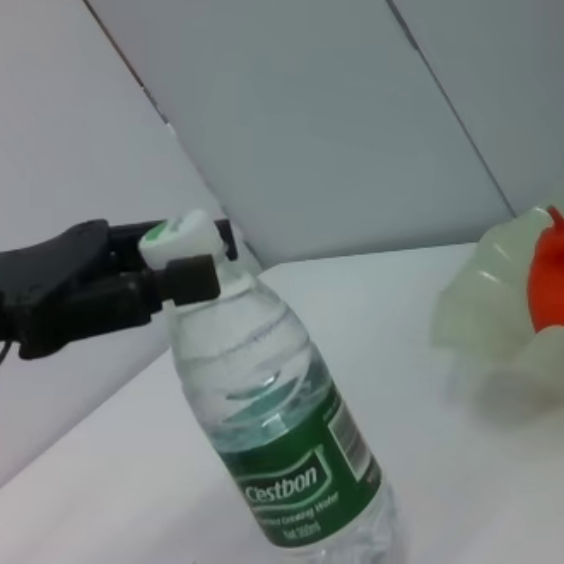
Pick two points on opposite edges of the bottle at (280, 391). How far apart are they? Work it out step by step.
Actual span: about 5.8 cm
Opposite edges: (205, 431), (326, 368)
Apparent span = sqrt((326 - 205)^2 + (431 - 368)^2) = 136 px
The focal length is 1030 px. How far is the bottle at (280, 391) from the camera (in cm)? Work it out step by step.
Depth = focal length * actual span / apparent span = 1030 * 5.8 / 136 = 43.9 cm
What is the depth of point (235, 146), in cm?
102.7
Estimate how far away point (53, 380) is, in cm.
97.1
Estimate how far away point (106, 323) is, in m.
0.43
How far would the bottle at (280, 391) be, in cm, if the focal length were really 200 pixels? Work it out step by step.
Depth = focal length * actual span / apparent span = 200 * 5.8 / 136 = 8.5 cm
